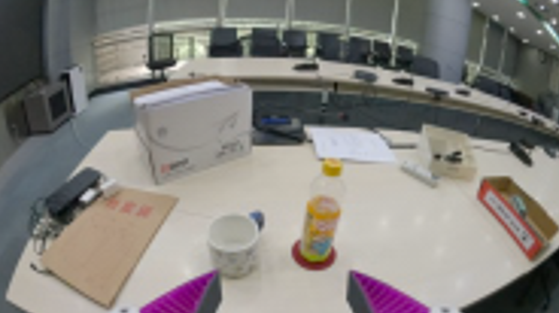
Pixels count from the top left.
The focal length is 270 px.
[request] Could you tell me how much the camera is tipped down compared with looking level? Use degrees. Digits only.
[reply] 29
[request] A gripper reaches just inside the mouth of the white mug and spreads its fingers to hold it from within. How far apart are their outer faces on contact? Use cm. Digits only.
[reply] 8.9
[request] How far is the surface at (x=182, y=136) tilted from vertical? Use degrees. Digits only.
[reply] 2
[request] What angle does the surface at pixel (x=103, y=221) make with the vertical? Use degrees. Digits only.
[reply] 89
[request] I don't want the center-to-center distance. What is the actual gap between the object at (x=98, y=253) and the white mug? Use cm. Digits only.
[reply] 14.3
